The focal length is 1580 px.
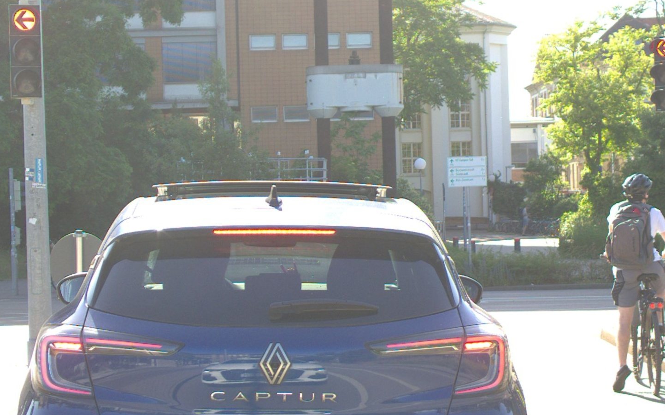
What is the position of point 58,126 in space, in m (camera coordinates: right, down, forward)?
(-9.11, -2.67, 52.47)

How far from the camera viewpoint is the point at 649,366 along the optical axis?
1294 cm

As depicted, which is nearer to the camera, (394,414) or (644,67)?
(394,414)

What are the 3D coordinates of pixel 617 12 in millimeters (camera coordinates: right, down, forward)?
(12779, -8676, 70873)

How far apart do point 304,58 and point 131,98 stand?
17318 millimetres

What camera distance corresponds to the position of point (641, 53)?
78.4 meters

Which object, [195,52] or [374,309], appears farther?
[195,52]

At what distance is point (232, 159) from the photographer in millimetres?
41038

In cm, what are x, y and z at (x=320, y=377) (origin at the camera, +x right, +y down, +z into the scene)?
(-4, 52, 486)

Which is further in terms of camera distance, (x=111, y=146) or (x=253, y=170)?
(x=111, y=146)

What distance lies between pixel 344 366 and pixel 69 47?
5031 cm

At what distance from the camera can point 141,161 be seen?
54.6 meters

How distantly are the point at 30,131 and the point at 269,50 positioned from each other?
94.5 feet

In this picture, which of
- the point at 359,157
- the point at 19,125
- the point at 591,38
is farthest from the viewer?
the point at 591,38

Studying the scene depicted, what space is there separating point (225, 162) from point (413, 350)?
36.6 meters

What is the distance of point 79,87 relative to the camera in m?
53.2

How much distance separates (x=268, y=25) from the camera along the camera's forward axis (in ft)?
261

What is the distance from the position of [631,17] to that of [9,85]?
1173 inches

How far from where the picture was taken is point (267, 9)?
261 feet

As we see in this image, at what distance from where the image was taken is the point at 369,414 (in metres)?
4.87

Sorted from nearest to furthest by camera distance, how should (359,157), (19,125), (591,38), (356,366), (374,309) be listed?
1. (356,366)
2. (374,309)
3. (19,125)
4. (359,157)
5. (591,38)

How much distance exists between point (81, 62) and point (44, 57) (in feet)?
39.7

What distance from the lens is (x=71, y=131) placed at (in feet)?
172
